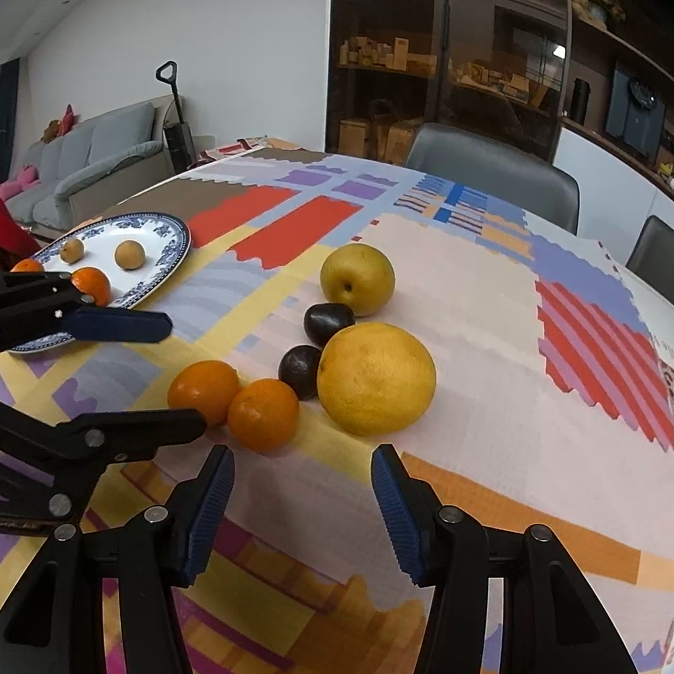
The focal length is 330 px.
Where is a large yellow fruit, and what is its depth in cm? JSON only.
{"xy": [378, 375], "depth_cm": 12.4}
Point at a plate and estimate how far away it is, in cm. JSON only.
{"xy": [164, 237], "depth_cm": 27.4}
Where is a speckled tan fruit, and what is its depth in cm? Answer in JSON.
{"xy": [128, 254], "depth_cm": 23.7}
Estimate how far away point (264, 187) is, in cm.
38.6
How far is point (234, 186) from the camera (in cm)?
39.3
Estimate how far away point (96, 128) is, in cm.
160.4
